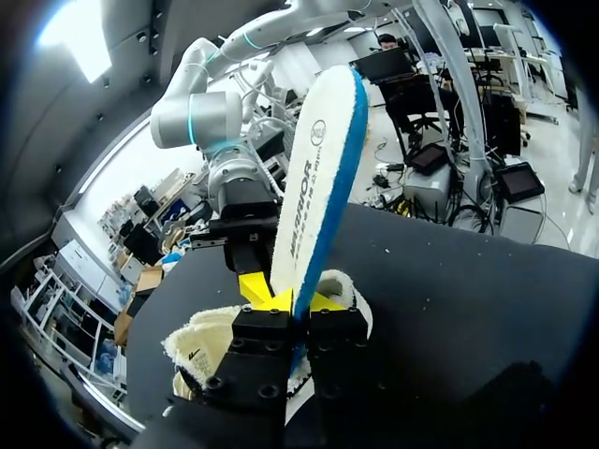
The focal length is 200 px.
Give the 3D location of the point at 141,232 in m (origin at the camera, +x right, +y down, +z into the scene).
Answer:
(-2.655, 0.215, 2.504)

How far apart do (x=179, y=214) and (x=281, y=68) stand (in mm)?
5292

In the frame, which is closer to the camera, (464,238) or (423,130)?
(464,238)

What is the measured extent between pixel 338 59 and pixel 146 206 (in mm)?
6463

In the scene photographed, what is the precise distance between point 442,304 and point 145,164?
488.1 cm

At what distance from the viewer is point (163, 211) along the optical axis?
345.3 centimetres

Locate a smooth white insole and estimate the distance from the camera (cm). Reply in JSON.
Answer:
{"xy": [315, 183], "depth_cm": 7.3}

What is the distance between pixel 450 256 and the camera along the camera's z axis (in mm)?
153

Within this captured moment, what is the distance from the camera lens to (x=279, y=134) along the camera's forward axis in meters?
1.304

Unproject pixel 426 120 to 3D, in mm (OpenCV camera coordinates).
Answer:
(1293, -1030, 1559)

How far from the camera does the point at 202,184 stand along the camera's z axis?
1.092m

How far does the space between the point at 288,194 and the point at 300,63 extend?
21.329ft

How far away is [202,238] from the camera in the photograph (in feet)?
0.593

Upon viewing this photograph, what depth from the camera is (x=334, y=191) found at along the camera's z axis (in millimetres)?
65

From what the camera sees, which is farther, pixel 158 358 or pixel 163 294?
pixel 163 294

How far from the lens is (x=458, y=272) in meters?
0.137

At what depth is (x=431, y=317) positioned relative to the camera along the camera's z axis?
0.413 ft

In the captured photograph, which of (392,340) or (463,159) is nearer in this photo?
(392,340)
